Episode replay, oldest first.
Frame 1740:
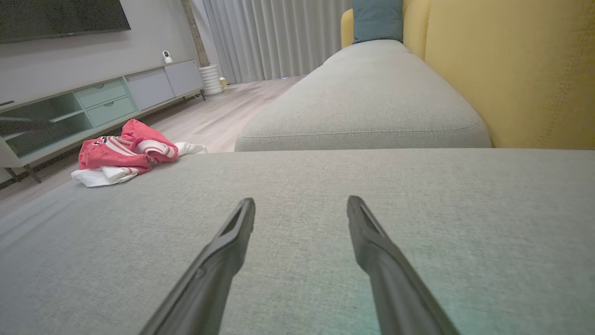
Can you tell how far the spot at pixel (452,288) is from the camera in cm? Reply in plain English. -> Estimated at 12.1 centimetres.
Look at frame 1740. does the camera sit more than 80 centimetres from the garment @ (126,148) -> no
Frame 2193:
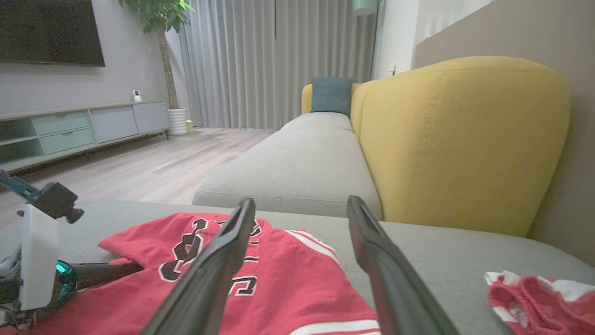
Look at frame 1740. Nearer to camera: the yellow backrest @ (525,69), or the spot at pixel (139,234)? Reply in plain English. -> That's the spot at pixel (139,234).
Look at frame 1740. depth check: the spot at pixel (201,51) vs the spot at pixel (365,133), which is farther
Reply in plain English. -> The spot at pixel (201,51) sits farther back.
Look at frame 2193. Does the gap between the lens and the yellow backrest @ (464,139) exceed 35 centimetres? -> yes
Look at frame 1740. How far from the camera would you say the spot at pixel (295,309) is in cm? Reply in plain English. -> 12.6 centimetres from the camera.
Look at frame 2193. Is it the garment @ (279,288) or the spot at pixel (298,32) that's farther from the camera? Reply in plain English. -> The spot at pixel (298,32) is further away.
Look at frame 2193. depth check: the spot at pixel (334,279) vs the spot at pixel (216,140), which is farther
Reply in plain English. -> The spot at pixel (216,140) is more distant.
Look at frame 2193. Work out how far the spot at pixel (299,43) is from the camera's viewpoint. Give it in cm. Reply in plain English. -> Depth: 331.7 centimetres.
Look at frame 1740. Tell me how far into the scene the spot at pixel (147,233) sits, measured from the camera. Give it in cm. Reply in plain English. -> It's roughly 20.8 centimetres from the lens.
